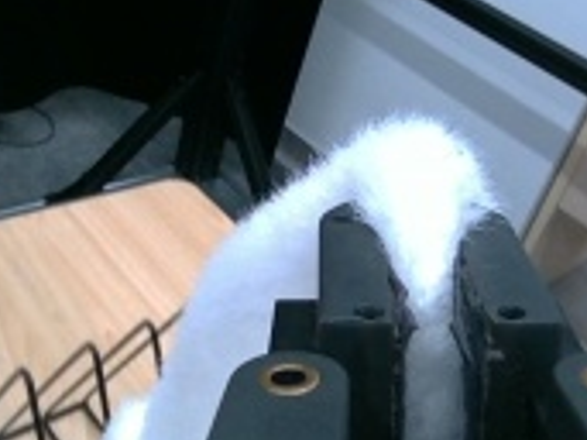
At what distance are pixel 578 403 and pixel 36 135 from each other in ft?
6.295

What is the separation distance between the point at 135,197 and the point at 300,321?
0.669 meters

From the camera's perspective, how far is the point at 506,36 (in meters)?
1.145

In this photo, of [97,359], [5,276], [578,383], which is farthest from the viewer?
[5,276]

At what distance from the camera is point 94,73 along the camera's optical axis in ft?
6.084

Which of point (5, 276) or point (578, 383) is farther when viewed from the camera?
point (5, 276)

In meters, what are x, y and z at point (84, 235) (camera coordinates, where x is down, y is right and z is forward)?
(0.014, -0.186, 0.683)

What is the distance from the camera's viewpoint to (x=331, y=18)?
5.810ft

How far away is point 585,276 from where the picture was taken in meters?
1.900

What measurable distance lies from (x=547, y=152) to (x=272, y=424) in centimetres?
150.6

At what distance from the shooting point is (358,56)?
1.741 metres

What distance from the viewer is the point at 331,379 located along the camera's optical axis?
0.069m

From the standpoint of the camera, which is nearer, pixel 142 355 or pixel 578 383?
pixel 578 383

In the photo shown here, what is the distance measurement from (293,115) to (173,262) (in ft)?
4.306

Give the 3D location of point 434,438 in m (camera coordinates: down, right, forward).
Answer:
(0.026, 0.017, 0.089)

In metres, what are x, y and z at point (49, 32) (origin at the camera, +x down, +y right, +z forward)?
(-0.419, -0.541, 1.704)

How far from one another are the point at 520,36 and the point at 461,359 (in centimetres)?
113.1

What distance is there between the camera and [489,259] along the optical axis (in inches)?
3.59

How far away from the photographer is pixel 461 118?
62.65 inches

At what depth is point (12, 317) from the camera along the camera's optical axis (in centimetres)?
58.8

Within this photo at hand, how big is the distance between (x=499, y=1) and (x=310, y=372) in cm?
149.6

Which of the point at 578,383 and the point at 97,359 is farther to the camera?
the point at 97,359

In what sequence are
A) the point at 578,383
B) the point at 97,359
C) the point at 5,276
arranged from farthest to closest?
the point at 5,276 > the point at 97,359 > the point at 578,383
